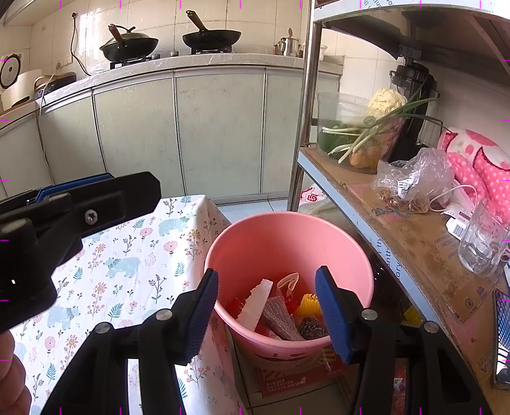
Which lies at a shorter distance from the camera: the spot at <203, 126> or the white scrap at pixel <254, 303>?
The nearer one is the white scrap at pixel <254, 303>.
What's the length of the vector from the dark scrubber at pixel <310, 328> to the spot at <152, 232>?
Looks like 12.3 in.
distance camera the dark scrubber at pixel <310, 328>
Around 13.2 in.
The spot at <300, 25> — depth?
It's roughly 44.8 in from the lens.
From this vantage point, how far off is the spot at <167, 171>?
Roughly 39.8 in from the viewpoint.
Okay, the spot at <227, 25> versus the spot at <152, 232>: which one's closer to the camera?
It looks like the spot at <152, 232> is nearer.
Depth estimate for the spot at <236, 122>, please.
37.5 in from the camera.
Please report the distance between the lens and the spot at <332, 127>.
Depth: 17.8 in.
